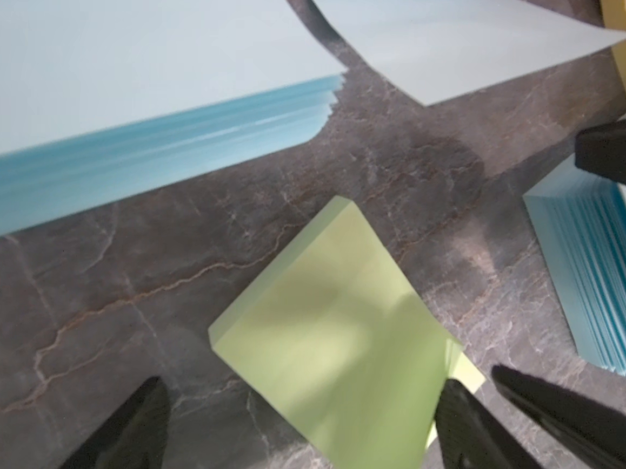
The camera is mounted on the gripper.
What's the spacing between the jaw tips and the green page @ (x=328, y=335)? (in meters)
The green page @ (x=328, y=335) sits 0.018 metres from the gripper's fingertips.
